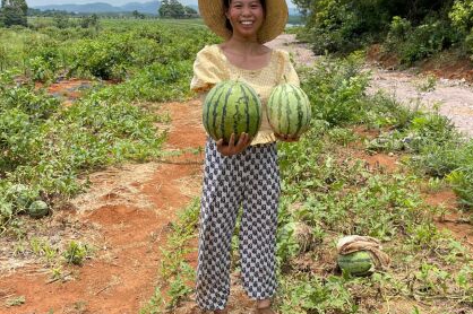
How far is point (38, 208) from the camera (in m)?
4.410
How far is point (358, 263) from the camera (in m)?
3.320
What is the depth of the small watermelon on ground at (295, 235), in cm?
372.9
